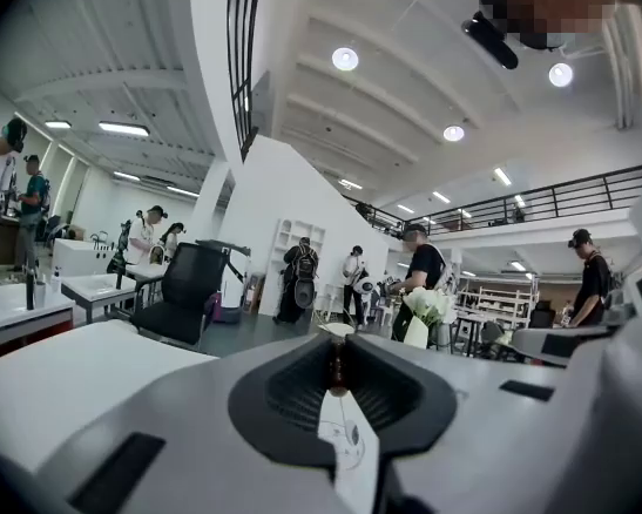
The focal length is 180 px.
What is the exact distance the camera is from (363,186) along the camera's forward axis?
9397 mm

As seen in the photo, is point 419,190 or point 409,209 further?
point 409,209

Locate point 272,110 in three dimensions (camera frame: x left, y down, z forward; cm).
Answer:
(156.2, -442.7, 438.1)

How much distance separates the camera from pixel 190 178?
4.573 metres

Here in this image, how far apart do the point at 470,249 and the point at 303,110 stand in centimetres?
743.6

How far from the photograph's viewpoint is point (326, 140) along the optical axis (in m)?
6.744

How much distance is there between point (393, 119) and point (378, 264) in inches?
205.73

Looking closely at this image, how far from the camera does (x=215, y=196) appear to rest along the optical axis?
2.667 meters

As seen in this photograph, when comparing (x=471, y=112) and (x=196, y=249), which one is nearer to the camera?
(x=196, y=249)

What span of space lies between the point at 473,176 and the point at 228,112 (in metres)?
7.359

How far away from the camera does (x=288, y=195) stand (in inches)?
151.56

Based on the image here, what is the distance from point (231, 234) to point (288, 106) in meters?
5.394

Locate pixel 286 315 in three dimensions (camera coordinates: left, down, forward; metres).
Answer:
(0.612, 1.037, 3.096)

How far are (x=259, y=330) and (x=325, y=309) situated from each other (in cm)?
186.7

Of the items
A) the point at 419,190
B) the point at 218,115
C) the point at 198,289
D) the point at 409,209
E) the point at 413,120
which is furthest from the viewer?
the point at 409,209

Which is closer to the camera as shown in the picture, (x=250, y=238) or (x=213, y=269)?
(x=213, y=269)

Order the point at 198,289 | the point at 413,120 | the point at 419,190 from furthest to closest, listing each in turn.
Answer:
the point at 419,190, the point at 413,120, the point at 198,289

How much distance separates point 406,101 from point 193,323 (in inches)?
282.82

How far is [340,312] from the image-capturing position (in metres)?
4.131

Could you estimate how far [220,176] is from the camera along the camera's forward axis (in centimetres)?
268.2

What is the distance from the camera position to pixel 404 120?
15.868ft

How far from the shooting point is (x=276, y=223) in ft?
12.311

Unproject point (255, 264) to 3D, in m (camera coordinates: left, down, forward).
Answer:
(1.357, 0.164, 3.586)
